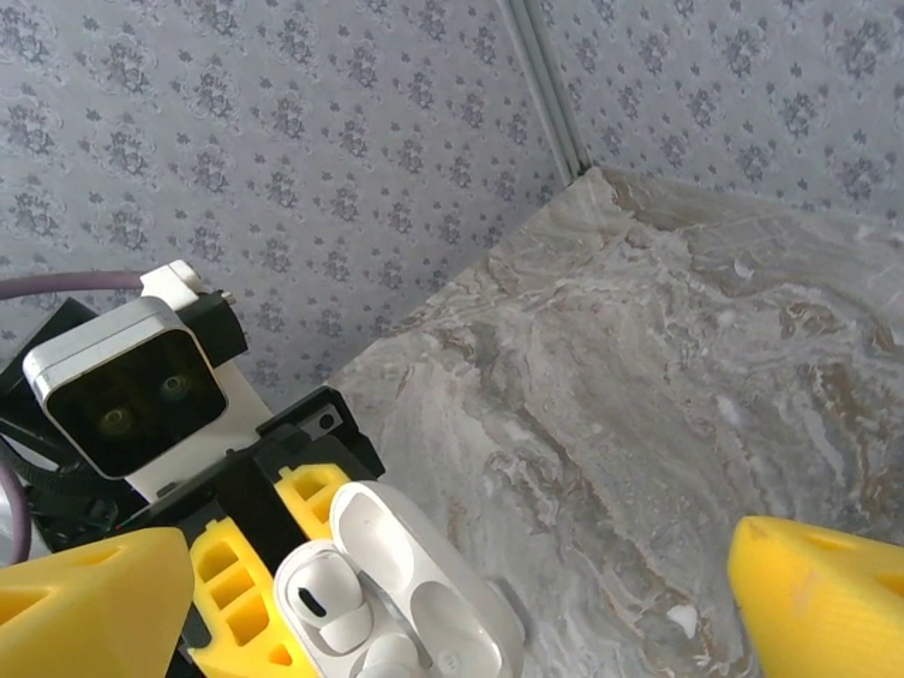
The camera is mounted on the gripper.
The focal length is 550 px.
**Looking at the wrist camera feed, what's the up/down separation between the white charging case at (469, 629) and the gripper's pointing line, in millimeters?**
Down: 34 millimetres

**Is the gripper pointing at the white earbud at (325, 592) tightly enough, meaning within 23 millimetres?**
No

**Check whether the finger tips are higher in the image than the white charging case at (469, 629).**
Yes

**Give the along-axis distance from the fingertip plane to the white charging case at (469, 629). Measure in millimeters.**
10 millimetres

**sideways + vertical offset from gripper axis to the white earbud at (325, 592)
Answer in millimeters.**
Left: 30 millimetres, then down: 34 millimetres

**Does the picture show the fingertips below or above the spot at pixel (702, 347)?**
Below

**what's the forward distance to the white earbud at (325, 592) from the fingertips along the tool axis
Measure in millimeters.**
19 millimetres

